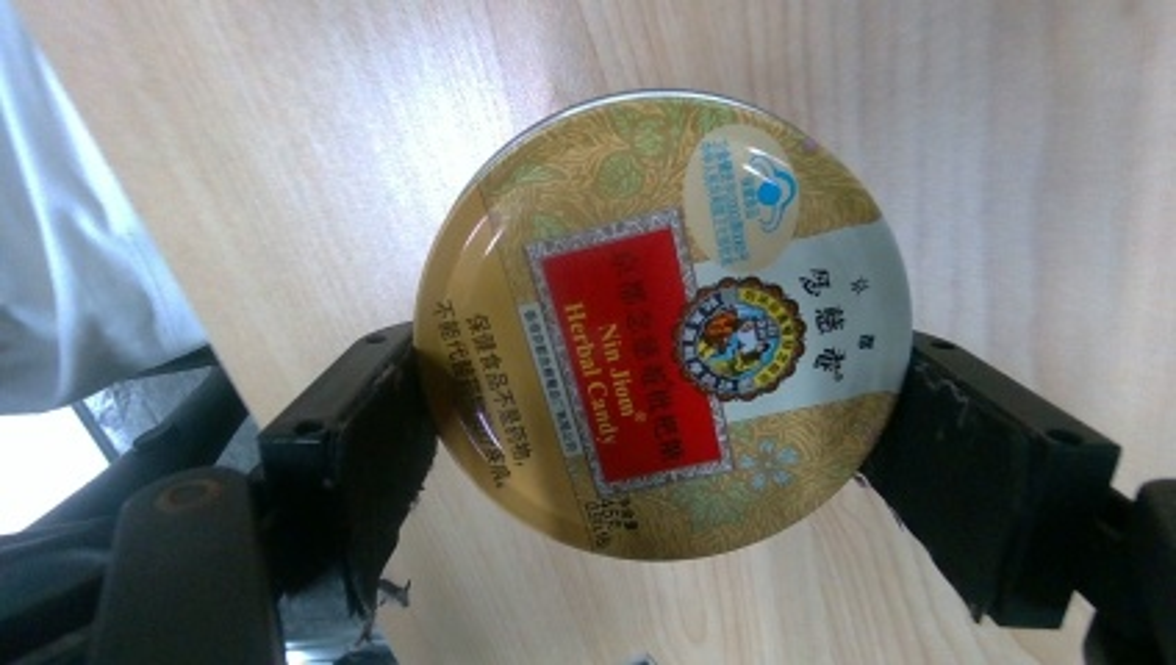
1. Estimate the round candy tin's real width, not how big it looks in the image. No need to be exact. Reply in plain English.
7 centimeters
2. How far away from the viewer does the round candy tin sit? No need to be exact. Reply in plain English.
The depth is 8 centimeters.
